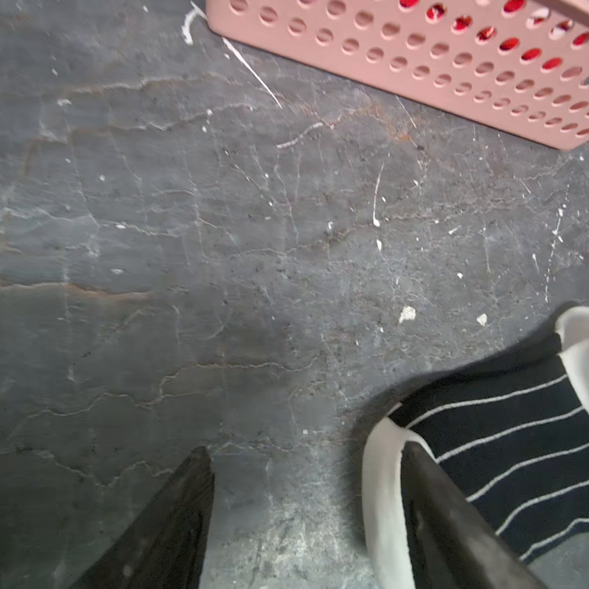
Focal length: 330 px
Prompt: How should I move — left/right, up/down — so the gripper aims at the basket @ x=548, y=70? (Unit: centimetres) Format: JSON Count right and down as positive.
Response: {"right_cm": 13.4, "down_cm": -10.3}

Prompt: Measured only along the gripper's pointing direction, how far away from the fingertips is the basket? (Unit: centimetres) Format: JSON
Response: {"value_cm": 14.9}

